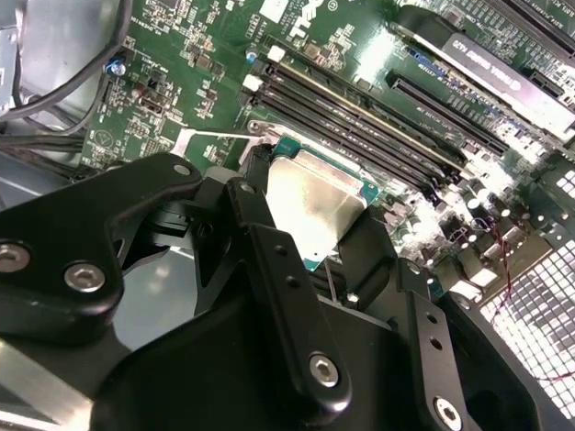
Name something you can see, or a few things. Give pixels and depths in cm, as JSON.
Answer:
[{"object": "cpu", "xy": [315, 200], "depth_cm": 14.7}]

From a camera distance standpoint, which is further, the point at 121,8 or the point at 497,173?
the point at 497,173

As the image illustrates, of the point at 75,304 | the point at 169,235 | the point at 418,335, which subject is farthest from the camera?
the point at 169,235

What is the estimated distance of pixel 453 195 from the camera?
241mm

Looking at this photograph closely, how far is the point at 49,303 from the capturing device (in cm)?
5.6

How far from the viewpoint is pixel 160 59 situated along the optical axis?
0.212m

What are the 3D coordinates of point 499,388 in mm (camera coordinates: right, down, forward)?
(55, 45, 94)

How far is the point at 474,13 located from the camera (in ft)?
0.638

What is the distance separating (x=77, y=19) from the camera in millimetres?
212

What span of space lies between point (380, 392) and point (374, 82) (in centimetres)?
18.7

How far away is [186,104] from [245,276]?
171 millimetres

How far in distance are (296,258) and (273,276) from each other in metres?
0.012

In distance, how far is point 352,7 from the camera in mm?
194

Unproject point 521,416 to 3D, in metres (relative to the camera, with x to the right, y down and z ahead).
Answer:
(0.055, 0.048, 0.086)

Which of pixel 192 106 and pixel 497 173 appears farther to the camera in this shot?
pixel 497 173

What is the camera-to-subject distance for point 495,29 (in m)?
0.199

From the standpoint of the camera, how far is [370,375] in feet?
0.253
